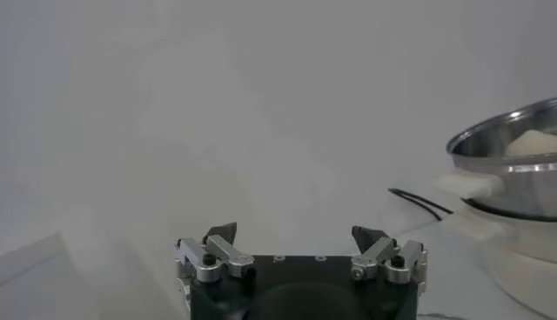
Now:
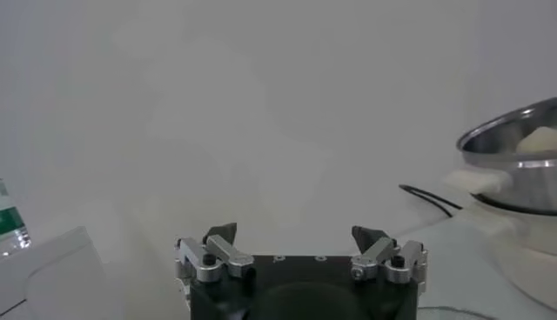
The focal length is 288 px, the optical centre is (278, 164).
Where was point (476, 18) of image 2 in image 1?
[464, 21]
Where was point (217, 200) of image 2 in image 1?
[202, 204]
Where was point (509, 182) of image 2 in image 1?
[500, 186]
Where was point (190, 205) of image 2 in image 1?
[174, 209]
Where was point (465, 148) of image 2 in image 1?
[454, 151]
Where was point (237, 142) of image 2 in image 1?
[223, 144]
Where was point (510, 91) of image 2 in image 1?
[497, 95]
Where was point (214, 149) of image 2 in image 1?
[199, 151]
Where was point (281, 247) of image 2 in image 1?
[269, 252]
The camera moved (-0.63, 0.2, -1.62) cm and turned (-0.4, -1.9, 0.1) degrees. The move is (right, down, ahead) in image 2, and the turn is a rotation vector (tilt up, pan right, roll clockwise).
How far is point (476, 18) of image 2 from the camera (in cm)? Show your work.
Match in image 1: (464, 21)
Lens distortion: small
With the camera's turn undone = (464, 21) rotated by (0.4, 1.9, -0.1) degrees = (478, 15)
Shift in y = 15 − 18 = -3 px, too small to triangulate
Estimated depth ≈ 59.8 cm
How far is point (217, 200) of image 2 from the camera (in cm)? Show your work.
Match in image 1: (202, 204)
Lens distortion: small
With the camera's turn undone = (202, 204) rotated by (0.4, 1.9, -0.1) degrees = (212, 202)
Shift in x = 212 − 217 = -5 px, too small to triangulate
Estimated depth ≈ 65.2 cm
